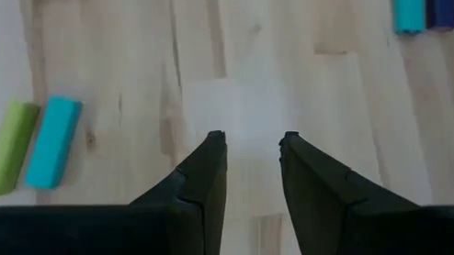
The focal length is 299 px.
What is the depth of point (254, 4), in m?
0.294
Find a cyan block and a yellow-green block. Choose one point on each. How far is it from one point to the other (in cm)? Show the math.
Cyan block: at (51, 142), depth ≈ 24.4 cm
Yellow-green block: at (10, 146), depth ≈ 24.1 cm
Gap in the image plane ≈ 3.2 cm
Depth gap = 24.4 − 24.1 = 0.3 cm
Straight-line distance = √(gap in the image plane² + depth gap²) = √(3.2² + 0.3²) = 3.2 cm
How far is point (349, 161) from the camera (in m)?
0.276
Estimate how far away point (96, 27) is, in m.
0.278
